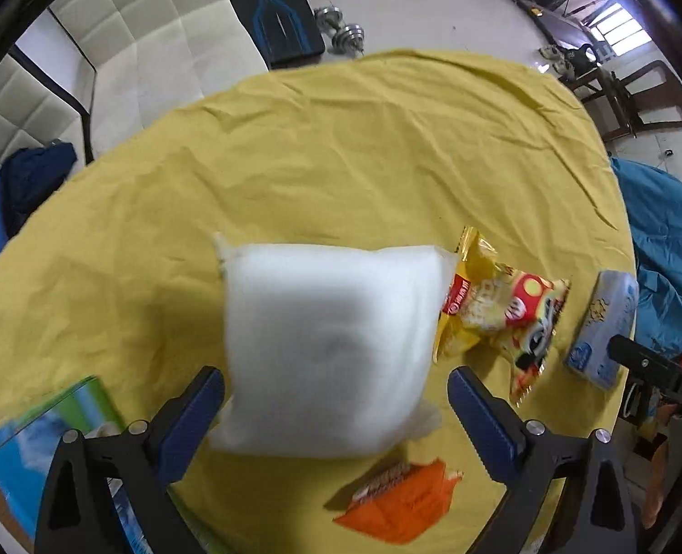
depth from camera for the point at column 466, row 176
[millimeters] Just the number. 237
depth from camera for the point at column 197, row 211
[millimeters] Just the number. 201
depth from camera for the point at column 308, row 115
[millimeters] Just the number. 223
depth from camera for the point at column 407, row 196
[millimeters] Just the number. 224
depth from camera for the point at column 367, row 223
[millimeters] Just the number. 221
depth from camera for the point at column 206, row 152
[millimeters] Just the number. 206
